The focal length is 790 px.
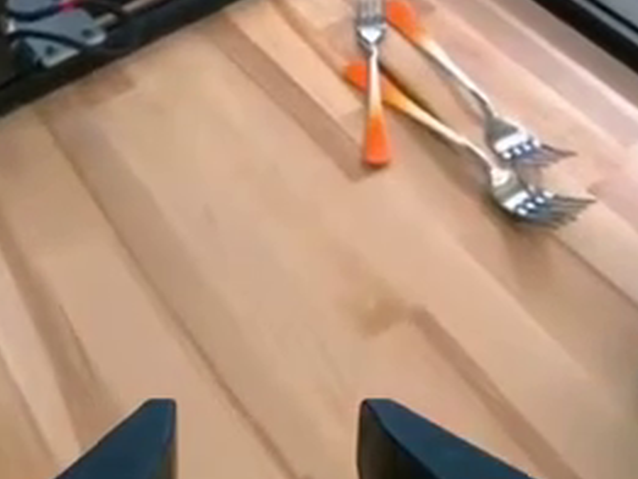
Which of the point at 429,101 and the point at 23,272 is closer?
the point at 23,272

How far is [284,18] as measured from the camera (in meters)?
0.623

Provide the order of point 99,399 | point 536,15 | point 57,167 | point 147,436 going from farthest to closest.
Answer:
point 536,15 > point 57,167 > point 99,399 > point 147,436

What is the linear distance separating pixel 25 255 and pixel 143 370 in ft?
0.391

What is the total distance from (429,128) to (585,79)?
114 millimetres

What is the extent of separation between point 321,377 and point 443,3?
0.325 m

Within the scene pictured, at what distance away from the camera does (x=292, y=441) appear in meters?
0.417

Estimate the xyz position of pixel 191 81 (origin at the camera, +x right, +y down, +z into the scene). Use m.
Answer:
(-0.094, -0.114, 0.584)

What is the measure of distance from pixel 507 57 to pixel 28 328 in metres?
0.375

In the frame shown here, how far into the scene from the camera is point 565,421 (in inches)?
16.71

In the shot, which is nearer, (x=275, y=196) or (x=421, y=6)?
(x=275, y=196)

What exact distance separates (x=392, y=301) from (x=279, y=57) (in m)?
0.223

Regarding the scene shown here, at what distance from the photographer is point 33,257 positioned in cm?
49.0

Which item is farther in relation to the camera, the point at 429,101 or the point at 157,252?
the point at 429,101

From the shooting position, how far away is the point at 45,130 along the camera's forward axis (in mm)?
558

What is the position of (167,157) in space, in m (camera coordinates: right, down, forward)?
(-0.104, -0.055, 0.539)

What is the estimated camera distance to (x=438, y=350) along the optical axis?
0.449 metres

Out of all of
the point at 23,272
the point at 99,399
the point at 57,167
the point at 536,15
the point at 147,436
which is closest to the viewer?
the point at 147,436

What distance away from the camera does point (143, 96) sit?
0.576 m

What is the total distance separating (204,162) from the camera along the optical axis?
537 millimetres

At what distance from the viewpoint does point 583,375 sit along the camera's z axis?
1.447 ft

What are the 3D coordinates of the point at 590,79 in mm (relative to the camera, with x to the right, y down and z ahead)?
(179, -106, 574)

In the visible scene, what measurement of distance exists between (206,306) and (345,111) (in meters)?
0.179
